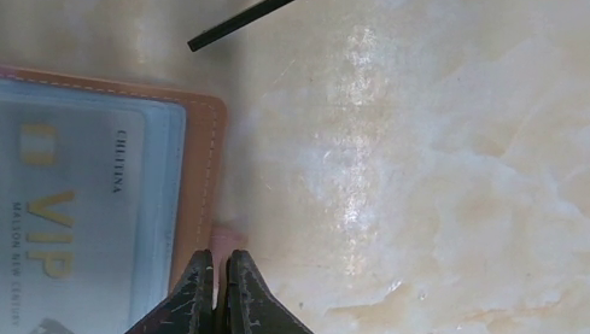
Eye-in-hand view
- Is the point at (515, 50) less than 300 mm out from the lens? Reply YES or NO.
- YES
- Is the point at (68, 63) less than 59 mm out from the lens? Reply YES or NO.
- NO
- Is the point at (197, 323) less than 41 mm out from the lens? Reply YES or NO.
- NO
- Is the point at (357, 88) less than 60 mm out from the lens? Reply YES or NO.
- NO
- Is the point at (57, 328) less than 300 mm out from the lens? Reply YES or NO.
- YES
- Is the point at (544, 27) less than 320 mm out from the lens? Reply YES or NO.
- YES
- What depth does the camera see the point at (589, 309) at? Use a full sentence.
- The image puts the point at (589, 309) at a depth of 187 mm.
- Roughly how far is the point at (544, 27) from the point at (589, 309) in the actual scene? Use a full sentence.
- In the real scene, the point at (544, 27) and the point at (589, 309) are separated by 99 mm, point to point.
